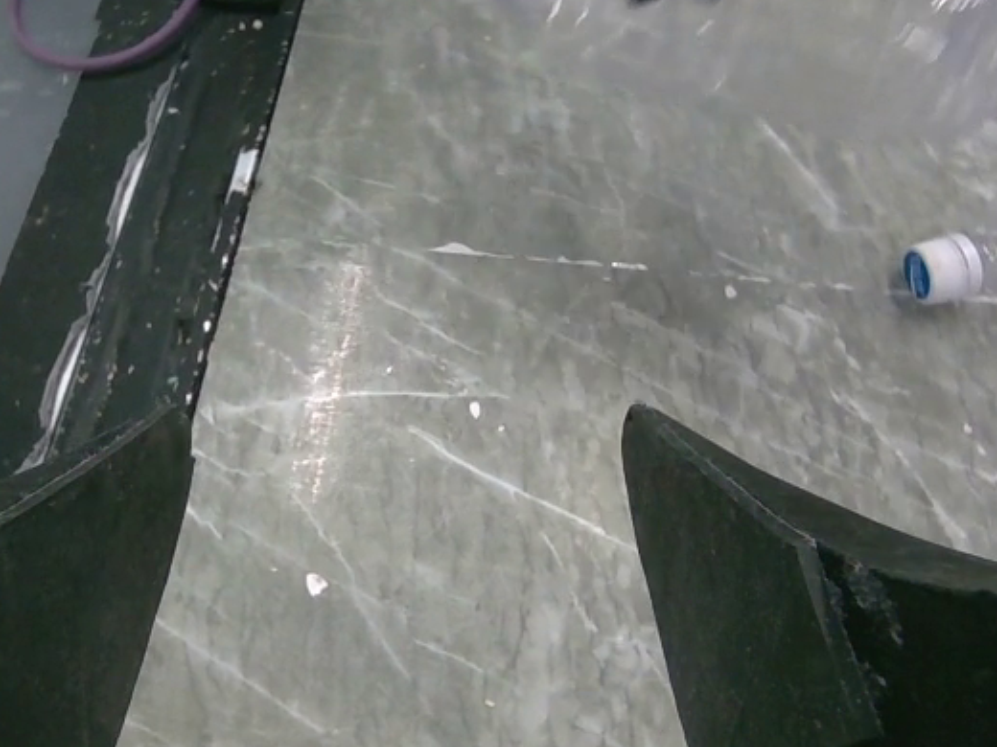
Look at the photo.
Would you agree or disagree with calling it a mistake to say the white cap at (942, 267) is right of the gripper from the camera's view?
Disagree

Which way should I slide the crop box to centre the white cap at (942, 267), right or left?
Right

